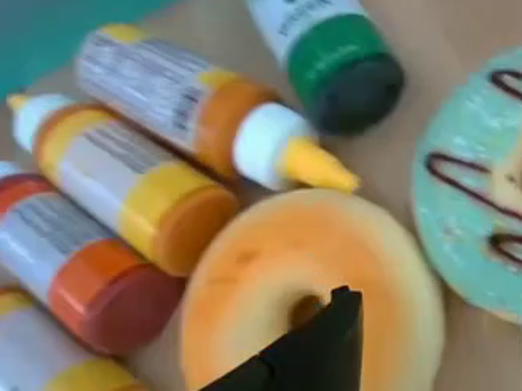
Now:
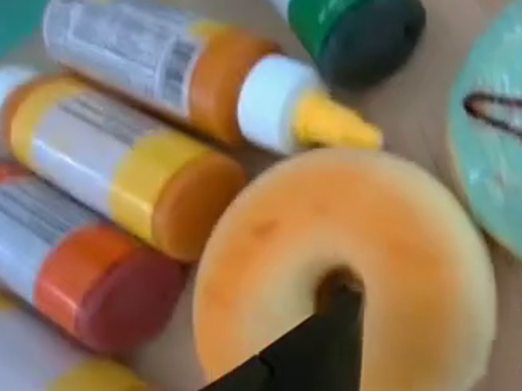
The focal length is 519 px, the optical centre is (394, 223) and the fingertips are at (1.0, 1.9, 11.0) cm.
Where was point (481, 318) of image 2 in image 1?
[430, 349]
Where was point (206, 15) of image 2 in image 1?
[217, 62]
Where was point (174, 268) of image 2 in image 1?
[171, 283]
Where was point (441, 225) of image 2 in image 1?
[399, 266]
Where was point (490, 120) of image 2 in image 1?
[445, 178]
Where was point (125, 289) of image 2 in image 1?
[126, 299]
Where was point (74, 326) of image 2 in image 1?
[79, 328]
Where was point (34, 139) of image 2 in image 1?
[62, 161]
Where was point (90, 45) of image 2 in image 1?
[116, 83]
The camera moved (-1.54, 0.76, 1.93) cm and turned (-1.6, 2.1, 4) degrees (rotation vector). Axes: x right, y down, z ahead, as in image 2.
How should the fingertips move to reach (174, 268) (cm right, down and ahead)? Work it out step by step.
Match in image 1: (171, 283)
Lens distortion: small
Corrected for the turn = (171, 283) rotated by (1.6, -2.1, -4) degrees = (153, 285)
Parallax in x = 153 - 174 = -21 px
Pixels from centre = 153 - 394 = -241 px
Depth = (focal length * move right - pixels from centre * move ahead) / parallax = (519 * (-1.54) - (-241) * 1.93) / (-21) = (-799.26 - (-465.13)) / (-21) = -334.13 / (-21) = 15.9 cm
Right of the camera = (x - centre x) * depth / focal length = (174 - 394) * 15.9 / 519 = -6.7 cm
Down from the camera = (y - centre y) * depth / focal length = (268 - 223) * 15.9 / 519 = 1.4 cm
Offset = (right, down, depth) - fingertips = (-6.7, 1.4, 15.9) - (1.0, 1.9, 11.0) = (-7.7, -0.5, 4.9) cm
Between the fingers? no
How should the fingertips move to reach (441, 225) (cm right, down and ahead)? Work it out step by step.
Match in image 1: (399, 266)
Lens distortion: small
Corrected for the turn = (399, 266) rotated by (1.6, -2.1, -4) degrees = (382, 252)
Parallax in x = 382 - 441 = -59 px
Pixels from centre = 382 - 394 = -12 px
Depth = (focal length * move right - pixels from centre * move ahead) / parallax = (519 * (-1.54) - (-12) * 1.93) / (-59) = (-799.26 - (-23.16)) / (-59) = -776.1 / (-59) = 13.2 cm
Right of the camera = (x - centre x) * depth / focal length = (441 - 394) * 13.2 / 519 = 1.2 cm
Down from the camera = (y - centre y) * depth / focal length = (225 - 223) * 13.2 / 519 = 0.1 cm
Offset = (right, down, depth) - fingertips = (1.2, 0.1, 13.2) - (1.0, 1.9, 11.0) = (0.2, -1.8, 2.2) cm
Between the fingers? no
